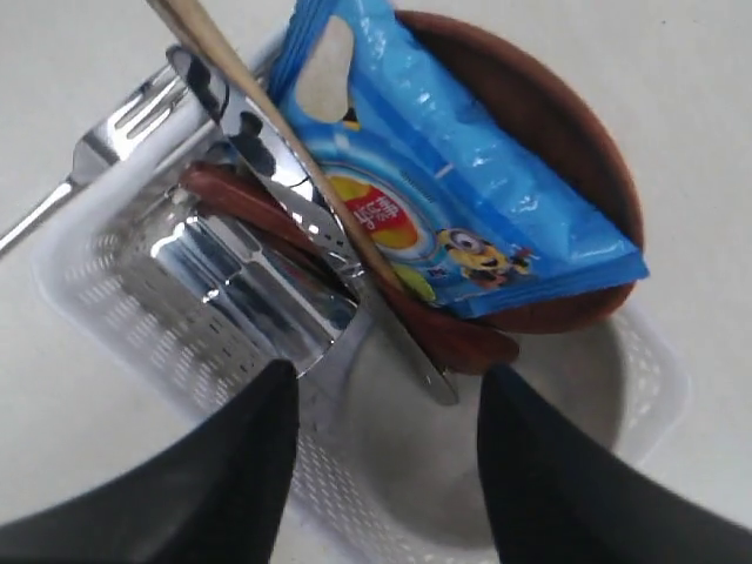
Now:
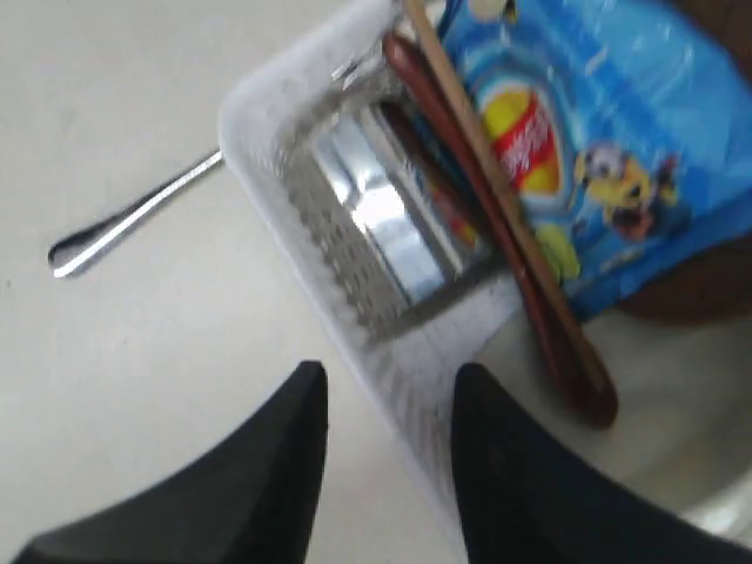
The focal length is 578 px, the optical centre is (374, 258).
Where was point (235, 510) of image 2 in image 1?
on the gripper
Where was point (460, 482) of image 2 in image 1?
on the gripper
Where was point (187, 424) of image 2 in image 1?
hidden
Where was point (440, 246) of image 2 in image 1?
[305, 314]
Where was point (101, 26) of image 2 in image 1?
out of view
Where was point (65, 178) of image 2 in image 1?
out of view
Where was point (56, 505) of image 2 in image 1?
out of view
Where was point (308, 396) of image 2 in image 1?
on the gripper
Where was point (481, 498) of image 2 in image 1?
on the gripper
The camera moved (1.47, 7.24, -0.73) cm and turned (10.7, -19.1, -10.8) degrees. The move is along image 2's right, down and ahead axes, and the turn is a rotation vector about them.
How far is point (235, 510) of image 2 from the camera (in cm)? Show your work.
In image 1: it moves with the camera, so can't triangulate
Estimated depth ~ 6.3 cm
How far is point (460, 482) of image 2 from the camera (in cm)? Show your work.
In image 1: it moves with the camera, so can't triangulate
Estimated depth ~ 10.8 cm
